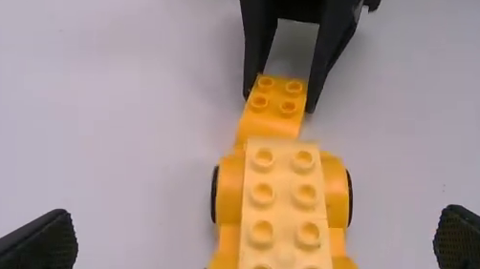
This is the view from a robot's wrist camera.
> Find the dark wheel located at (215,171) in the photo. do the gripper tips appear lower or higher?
Lower.
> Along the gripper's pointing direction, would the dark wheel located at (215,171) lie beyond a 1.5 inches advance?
Yes.
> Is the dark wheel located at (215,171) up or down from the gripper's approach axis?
Down.
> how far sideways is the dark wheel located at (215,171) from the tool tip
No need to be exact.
2 centimeters to the left.
